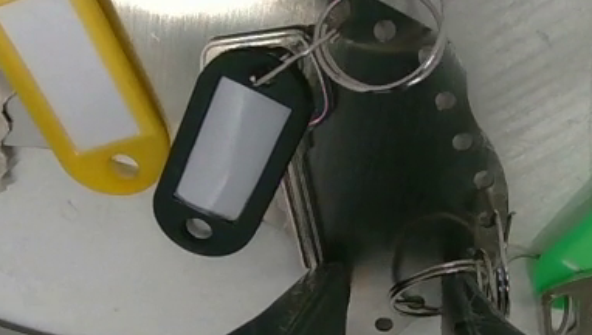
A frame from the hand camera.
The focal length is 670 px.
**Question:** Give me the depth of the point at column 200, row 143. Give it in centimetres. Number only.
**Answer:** 14.2

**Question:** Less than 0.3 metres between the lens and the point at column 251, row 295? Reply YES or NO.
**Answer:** YES

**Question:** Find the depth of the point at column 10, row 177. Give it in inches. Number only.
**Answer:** 6.1

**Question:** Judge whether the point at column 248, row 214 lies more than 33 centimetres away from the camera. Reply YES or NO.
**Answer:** NO

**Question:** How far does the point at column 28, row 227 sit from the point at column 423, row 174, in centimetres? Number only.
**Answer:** 8.8

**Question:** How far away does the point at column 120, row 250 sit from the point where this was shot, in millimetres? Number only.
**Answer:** 159

